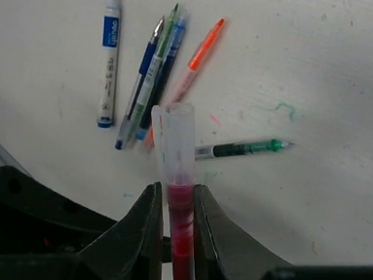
[request] How long would a straight line from the surface at (152,32) to the pale translucent sleeve located at (174,128) be, in cm? Roughly is fine. Use a full sentence.
[reply] In the real scene, the surface at (152,32) and the pale translucent sleeve located at (174,128) are separated by 22 centimeters, point to point.
[request] Would the surface at (257,26) be farther from the viewpoint than the pale translucent sleeve located at (174,128)?
[reply] yep
[request] Say the depth of the surface at (303,194). Give it in cm. Roughly is fine. Use a full sentence.
[reply] The surface at (303,194) is at a depth of 26 centimeters.
[request] Which has the larger distance to the camera, the surface at (152,32) or the surface at (281,36)? Use a full sentence.
[reply] Looking at the surface at (152,32) and the surface at (281,36), the one further back is the surface at (152,32).
[request] Which has the lower depth value, the surface at (201,219) or the surface at (312,121)? Use a full sentence.
[reply] From the camera's viewpoint, the closer of the surface at (201,219) and the surface at (312,121) is the surface at (201,219).
[request] Give me the depth of the surface at (28,75). Give it in cm. Roughly is fine. Use a full sentence.
[reply] The image puts the surface at (28,75) at a depth of 50 centimeters.
[request] How far would I have to move to get from the surface at (281,36) to the surface at (303,194) in a straight line, in cm? Roughly is fine. Use a full sentence.
[reply] Measured point to point, the surface at (281,36) and the surface at (303,194) are 11 centimeters apart.
